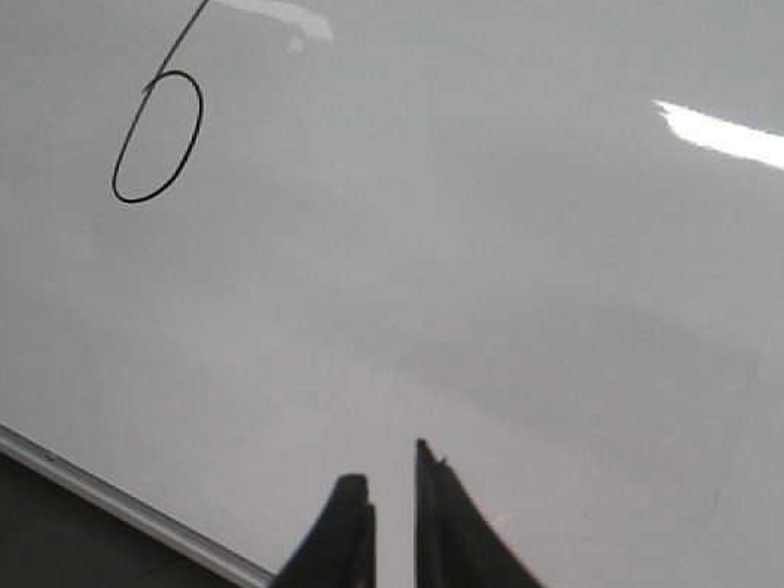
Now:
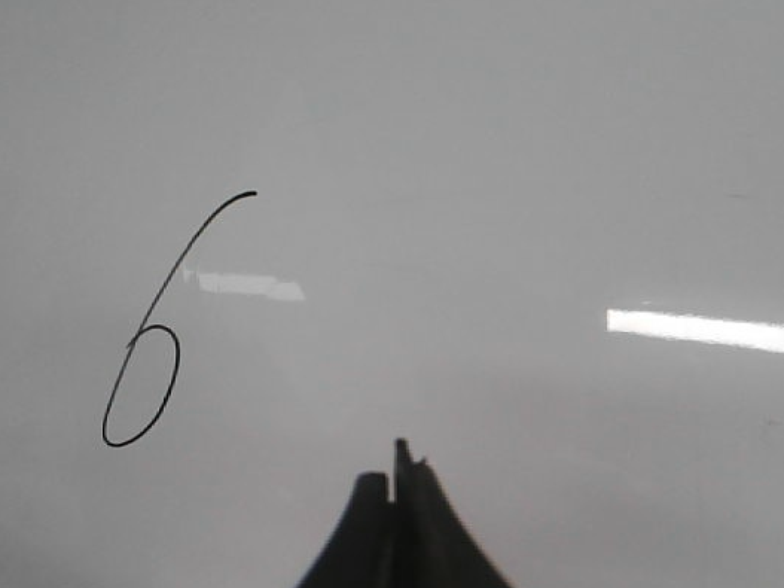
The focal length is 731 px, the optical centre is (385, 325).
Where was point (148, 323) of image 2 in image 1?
[168, 67]
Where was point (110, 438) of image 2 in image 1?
[122, 193]
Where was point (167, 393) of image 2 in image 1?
[187, 151]
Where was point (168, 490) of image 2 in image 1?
[182, 259]
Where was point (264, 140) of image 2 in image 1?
out of view
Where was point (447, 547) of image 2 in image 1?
on the gripper
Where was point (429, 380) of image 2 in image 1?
[484, 191]
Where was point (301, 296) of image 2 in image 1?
[350, 65]
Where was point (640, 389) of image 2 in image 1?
[725, 243]
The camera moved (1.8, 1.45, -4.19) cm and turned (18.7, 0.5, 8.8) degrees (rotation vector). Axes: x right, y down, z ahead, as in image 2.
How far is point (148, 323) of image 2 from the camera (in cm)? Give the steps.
In image 1: (168, 67)
Lens distortion: small
With the camera's turn undone = (168, 67) rotated by (-18.7, -0.5, -8.8) degrees = (155, 349)
Disparity in y = 349 - 323 = 26 px
Pixels from centre = 349 - 325 = 24 px
Depth = (focal length * move down - pixels from centre * move ahead) / disparity = (731 * 1.45 - 24 * (-4.19)) / 26 = (1059.95 - (-100.56)) / 26 = 1160.51 / 26 = 44.6 cm
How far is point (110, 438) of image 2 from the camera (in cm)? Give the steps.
In image 1: (122, 193)
Lens distortion: small
With the camera's turn undone = (122, 193) rotated by (-18.7, -0.5, -8.8) degrees = (115, 476)
Disparity in y = 476 - 438 = 38 px
Pixels from centre = 476 - 325 = 151 px
Depth = (focal length * move down - pixels from centre * move ahead) / disparity = (731 * 1.45 - 151 * (-4.19)) / 38 = (1059.95 - (-632.69)) / 38 = 1692.64 / 38 = 44.5 cm
